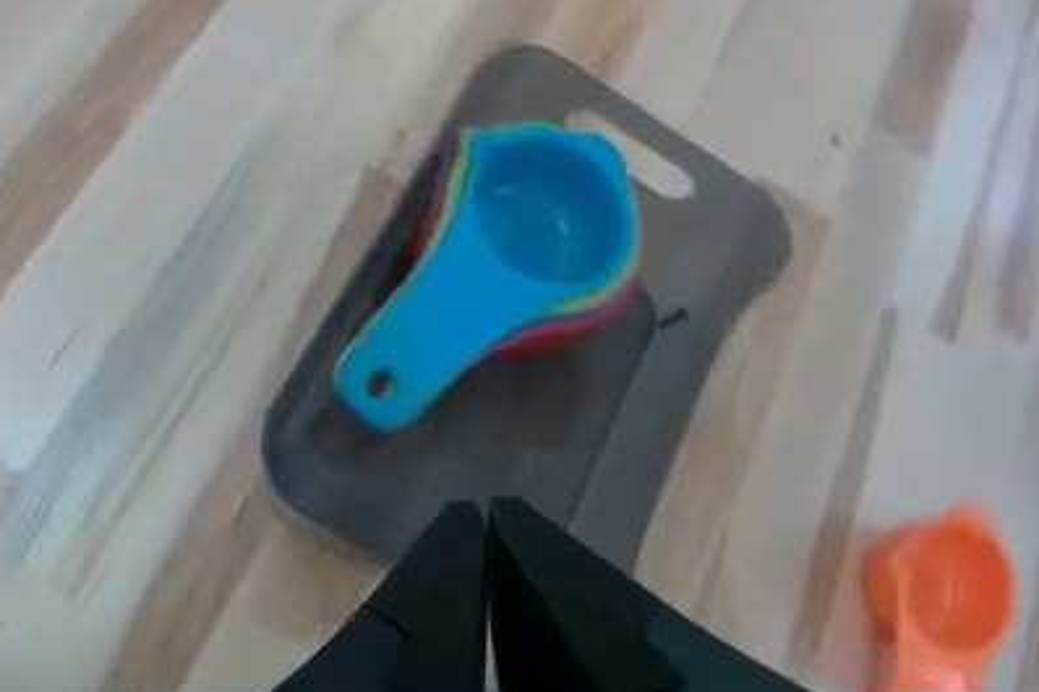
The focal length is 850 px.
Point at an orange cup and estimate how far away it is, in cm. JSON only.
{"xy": [941, 596], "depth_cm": 37.9}
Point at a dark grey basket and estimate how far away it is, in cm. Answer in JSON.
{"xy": [708, 278], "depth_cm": 40.8}
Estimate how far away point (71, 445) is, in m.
0.31
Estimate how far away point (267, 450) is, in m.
0.33
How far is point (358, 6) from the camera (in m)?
0.39
